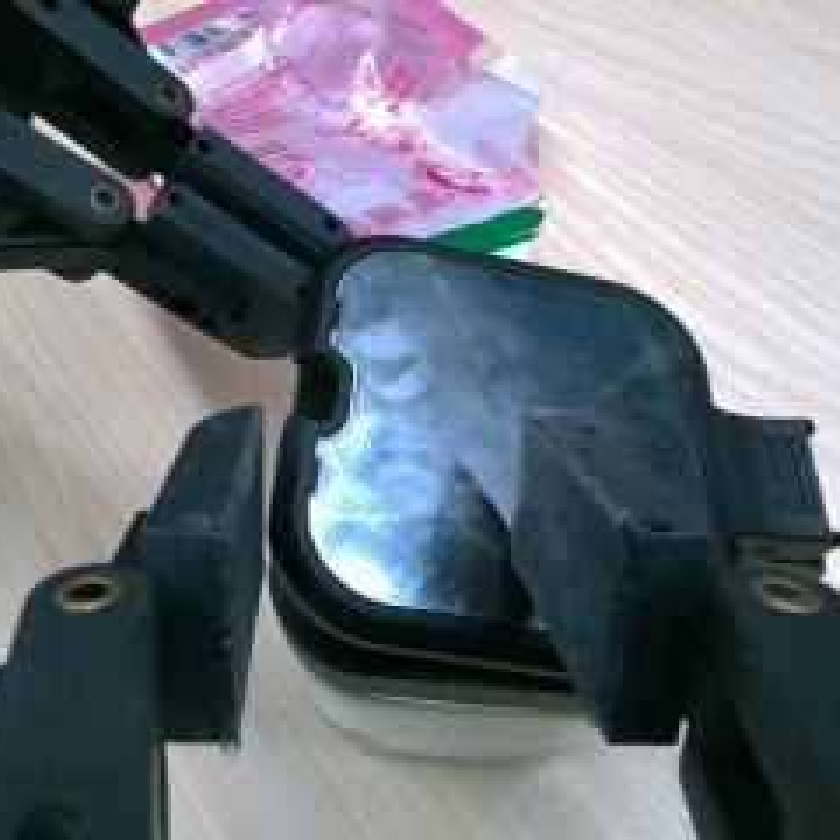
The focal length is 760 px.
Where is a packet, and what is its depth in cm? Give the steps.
Location: (369, 96)
Endpoints: (215, 126), (533, 126)
Size in pixels = 533 - 215 = 318 px
True size ~ 11.2 cm
Depth = focal length * true size / size in pixels = 760 * 11.2 / 318 = 26.8 cm
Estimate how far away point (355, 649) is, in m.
0.119
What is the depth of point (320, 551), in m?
0.116
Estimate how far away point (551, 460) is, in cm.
8.7
